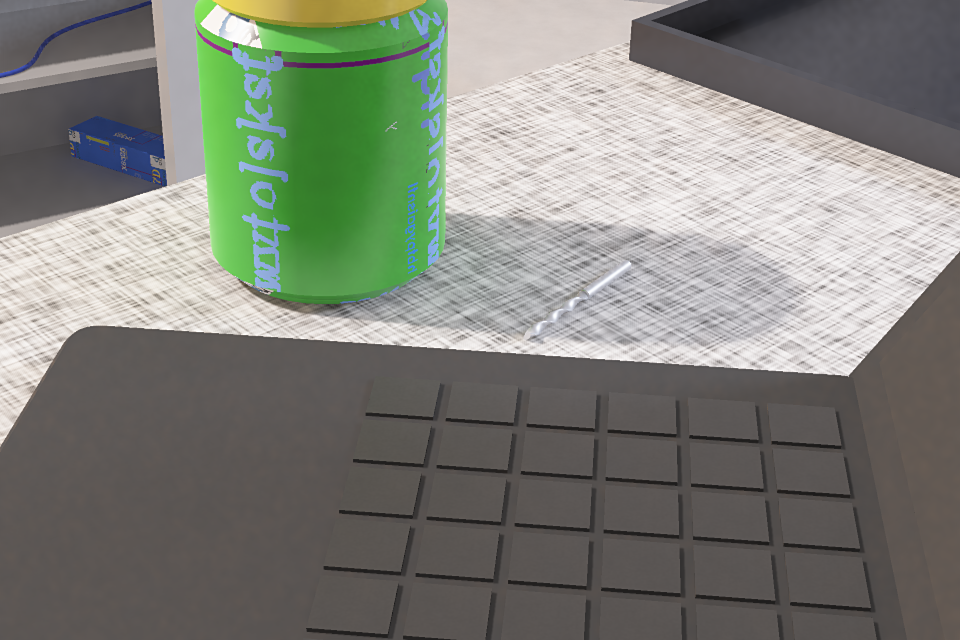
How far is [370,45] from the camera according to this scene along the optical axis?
405mm

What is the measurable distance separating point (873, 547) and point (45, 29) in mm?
1542

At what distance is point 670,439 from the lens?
0.371 m

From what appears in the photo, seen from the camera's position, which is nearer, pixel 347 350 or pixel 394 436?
pixel 394 436

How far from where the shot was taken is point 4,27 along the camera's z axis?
1.733m

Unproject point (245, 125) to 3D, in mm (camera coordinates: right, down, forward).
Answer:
(-61, -51, 418)

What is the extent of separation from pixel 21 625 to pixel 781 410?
180mm

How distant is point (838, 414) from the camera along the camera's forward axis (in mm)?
382

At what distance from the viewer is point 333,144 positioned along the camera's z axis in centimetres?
41.5

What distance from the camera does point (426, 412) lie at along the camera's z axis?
1.236 feet

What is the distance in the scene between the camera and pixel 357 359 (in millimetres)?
398

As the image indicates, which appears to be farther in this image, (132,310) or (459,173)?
(459,173)

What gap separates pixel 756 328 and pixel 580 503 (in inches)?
4.46

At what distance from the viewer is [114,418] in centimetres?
37.3

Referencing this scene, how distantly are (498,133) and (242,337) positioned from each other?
17.3cm

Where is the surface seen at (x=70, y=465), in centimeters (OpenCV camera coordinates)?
(-9.2, 3.3, 35.7)

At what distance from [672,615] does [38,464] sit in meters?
0.145

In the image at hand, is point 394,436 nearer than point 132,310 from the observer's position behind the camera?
Yes

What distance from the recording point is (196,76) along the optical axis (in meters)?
1.537

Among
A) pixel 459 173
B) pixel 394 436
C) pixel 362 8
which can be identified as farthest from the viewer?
pixel 459 173

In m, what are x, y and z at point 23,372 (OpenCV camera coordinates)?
(-0.118, 0.014, 0.412)

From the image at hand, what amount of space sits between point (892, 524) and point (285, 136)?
0.595ft

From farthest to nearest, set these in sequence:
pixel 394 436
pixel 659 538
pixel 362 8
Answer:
pixel 362 8, pixel 394 436, pixel 659 538
